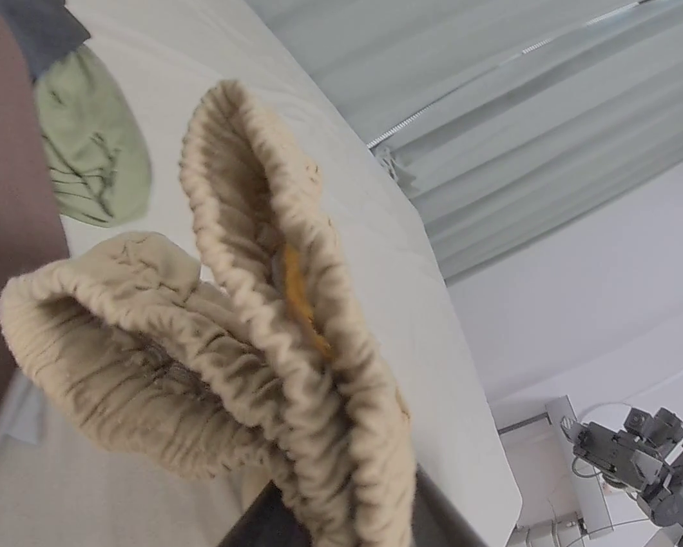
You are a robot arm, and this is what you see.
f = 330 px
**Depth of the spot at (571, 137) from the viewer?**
~1437 mm

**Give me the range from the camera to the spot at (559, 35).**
~1001 mm

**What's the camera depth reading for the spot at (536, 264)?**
~2079 mm

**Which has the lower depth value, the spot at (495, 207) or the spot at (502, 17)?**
The spot at (502, 17)

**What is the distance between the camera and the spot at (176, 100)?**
~329 mm

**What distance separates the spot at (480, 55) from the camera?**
~1080 mm

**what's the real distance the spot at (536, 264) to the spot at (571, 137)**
~915 mm

